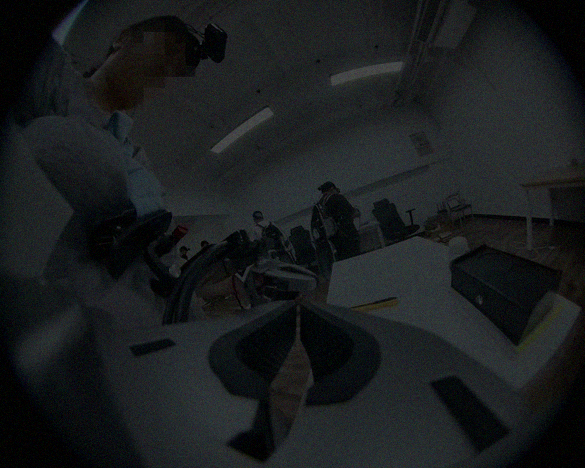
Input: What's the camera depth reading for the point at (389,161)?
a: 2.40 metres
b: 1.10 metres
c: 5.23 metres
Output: a
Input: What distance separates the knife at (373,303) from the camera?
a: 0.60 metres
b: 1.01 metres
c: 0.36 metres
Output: c
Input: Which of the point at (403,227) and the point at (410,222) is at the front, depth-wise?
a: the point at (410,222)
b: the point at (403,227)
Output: b
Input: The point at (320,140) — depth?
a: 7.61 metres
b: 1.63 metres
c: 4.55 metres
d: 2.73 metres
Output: d
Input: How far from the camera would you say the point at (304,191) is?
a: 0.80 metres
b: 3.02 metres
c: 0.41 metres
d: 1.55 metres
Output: b
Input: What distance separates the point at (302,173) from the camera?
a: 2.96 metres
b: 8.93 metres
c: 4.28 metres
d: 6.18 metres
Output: a
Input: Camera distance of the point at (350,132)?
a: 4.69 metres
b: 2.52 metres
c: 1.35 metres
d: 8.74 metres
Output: b
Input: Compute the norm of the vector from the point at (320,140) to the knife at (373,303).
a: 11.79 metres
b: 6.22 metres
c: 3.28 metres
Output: c
